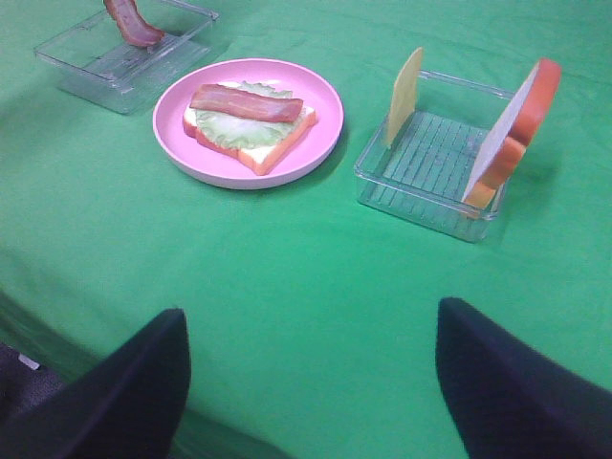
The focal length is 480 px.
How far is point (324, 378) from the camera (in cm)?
35.6
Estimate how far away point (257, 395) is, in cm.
34.8
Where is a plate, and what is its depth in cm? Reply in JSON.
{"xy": [208, 166], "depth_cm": 49.7}
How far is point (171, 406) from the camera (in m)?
0.105
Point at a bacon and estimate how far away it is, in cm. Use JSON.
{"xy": [243, 104], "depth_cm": 52.0}
